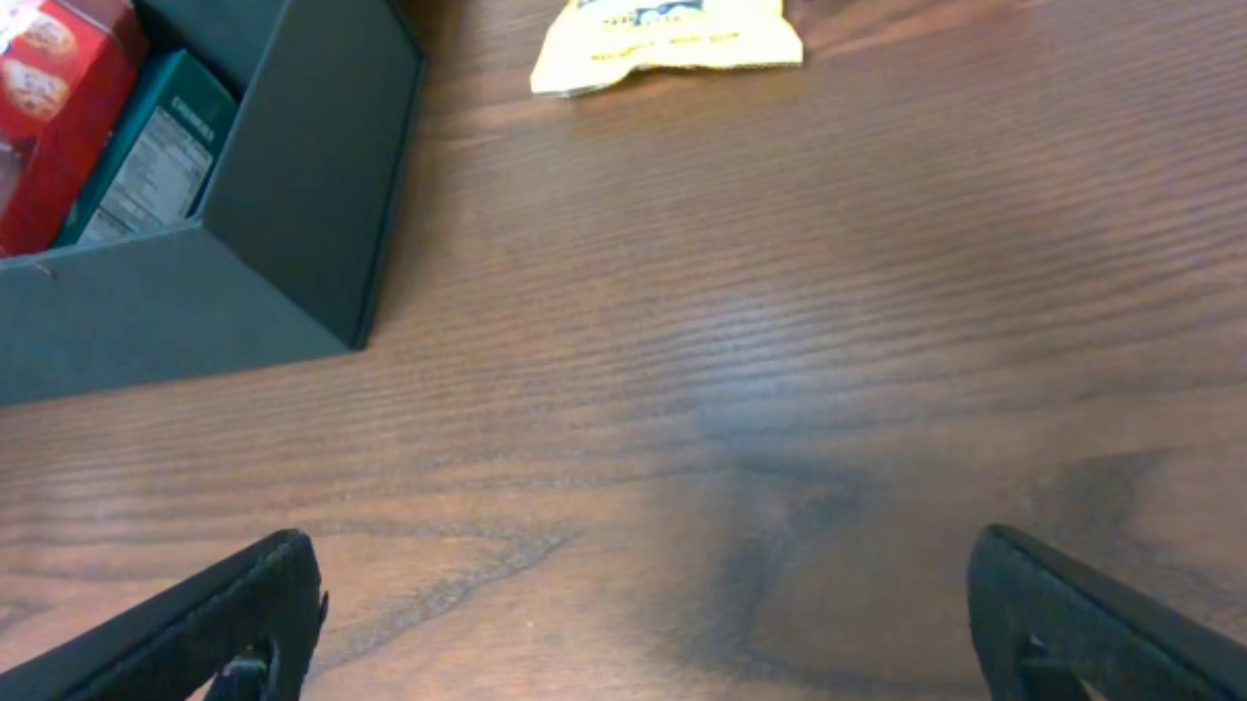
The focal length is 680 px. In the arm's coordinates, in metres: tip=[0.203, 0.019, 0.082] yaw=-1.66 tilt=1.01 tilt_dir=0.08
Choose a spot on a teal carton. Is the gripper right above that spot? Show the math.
Teal carton: pixel (137, 195)
Spot straight below the gripper: (725, 661)
Error right in the picture ≈ -0.241 m
Error up in the picture ≈ 0.185 m
Picture right, in the arm's axes = (cos(yaw), sin(yaw)) = (cos(-1.66), sin(-1.66)) = (-0.089, -0.996)
Picture up, in the arm's axes = (-sin(yaw), cos(yaw)) = (0.996, -0.089)
Move = error right × picture right + error up × picture up = -0.241 × (-0.089, -0.996) + 0.185 × (0.996, -0.089) = (0.206, 0.224) m
Target = tip + move = (0.203, 0.019) + (0.206, 0.224) = (0.409, 0.243) m
Distance to move = √(0.206² + 0.224²) = 0.304 m
Lined up (within 0.02 m)? 0.304 ≥ 0.02, so no
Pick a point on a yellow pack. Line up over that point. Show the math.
Yellow pack: pixel (654, 15)
Spot straight below the gripper: (725, 661)
Error right in the picture ≈ -0.010 m
Error up in the picture ≈ 0.237 m
Picture right, in the arm's axes = (cos(yaw), sin(yaw)) = (cos(-1.66), sin(-1.66)) = (-0.089, -0.996)
Picture up, in the arm's axes = (-sin(yaw), cos(yaw)) = (0.996, -0.089)
Move = error right × picture right + error up × picture up = -0.010 × (-0.089, -0.996) + 0.237 × (0.996, -0.089) = (0.237, -0.011) m
Target = tip + move = (0.203, 0.019) + (0.237, -0.011) = (0.440, 0.008) m
Distance to move = √(0.237² + (-0.011)²) = 0.237 m
Lined up before the move (within 0.02 m)? 0.237 ≥ 0.02, so no
